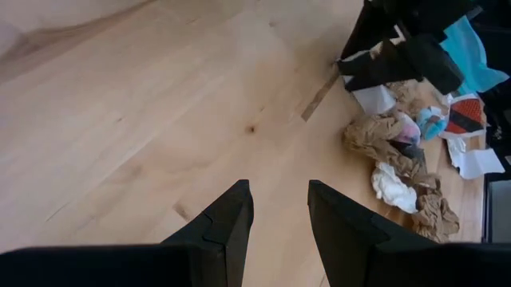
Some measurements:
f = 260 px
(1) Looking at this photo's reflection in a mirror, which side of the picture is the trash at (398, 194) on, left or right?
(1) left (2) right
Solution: 1
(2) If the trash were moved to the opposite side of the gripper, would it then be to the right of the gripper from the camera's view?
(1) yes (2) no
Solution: 2
